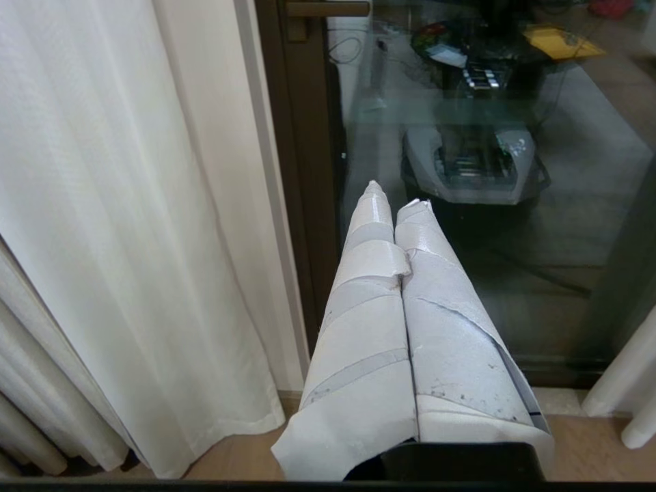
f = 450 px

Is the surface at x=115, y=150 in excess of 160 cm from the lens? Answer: Nope
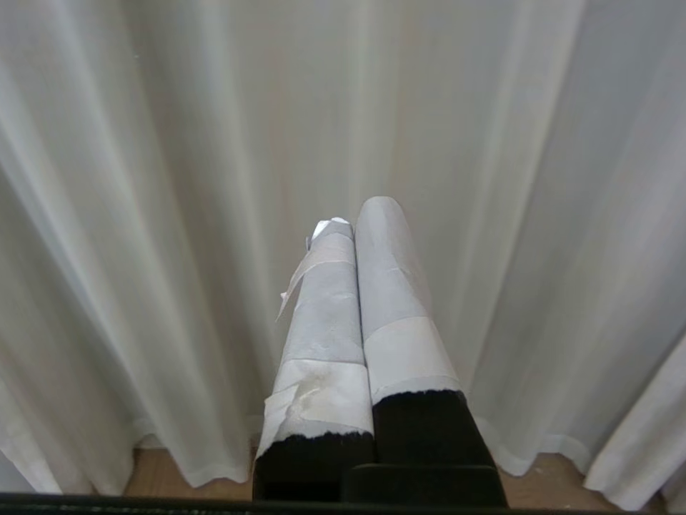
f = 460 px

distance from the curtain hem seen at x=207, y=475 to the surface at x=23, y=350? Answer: 55.7 cm
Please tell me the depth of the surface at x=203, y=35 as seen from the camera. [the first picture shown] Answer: 63.5 cm
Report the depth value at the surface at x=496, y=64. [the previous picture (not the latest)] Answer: 72.0 cm
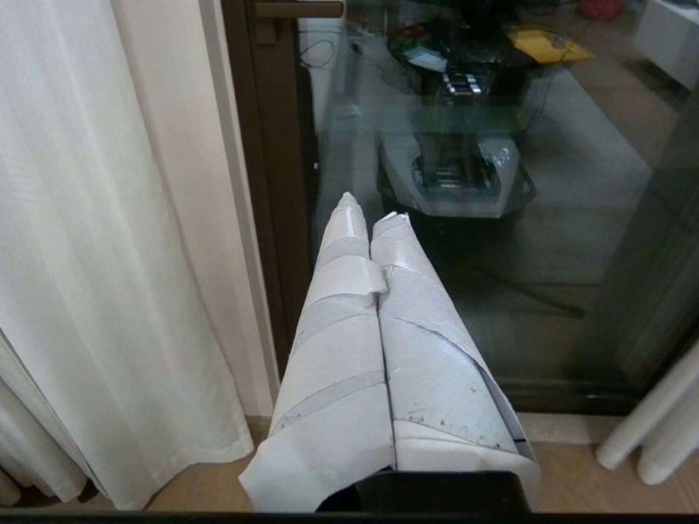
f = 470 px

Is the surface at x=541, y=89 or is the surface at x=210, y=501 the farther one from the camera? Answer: The surface at x=210, y=501
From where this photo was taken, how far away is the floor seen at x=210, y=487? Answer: 114.5 cm
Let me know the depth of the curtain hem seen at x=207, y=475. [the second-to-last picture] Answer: 112.7 cm
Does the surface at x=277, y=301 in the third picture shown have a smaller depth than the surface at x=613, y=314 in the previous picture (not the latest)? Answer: Nope
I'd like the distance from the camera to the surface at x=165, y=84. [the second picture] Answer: 58.0 cm
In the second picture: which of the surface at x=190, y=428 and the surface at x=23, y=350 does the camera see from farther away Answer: The surface at x=190, y=428
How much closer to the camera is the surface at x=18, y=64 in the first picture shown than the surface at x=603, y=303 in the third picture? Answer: 53.0 cm
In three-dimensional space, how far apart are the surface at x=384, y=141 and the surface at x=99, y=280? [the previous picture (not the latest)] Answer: 49.4 cm
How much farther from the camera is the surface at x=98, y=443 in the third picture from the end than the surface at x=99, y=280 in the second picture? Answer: 34.8 cm
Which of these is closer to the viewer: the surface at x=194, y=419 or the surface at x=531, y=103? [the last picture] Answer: The surface at x=531, y=103
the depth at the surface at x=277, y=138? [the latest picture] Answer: 80.4 cm
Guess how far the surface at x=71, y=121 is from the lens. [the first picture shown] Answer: 60.8 cm
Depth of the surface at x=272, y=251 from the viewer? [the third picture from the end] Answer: 90.2 cm
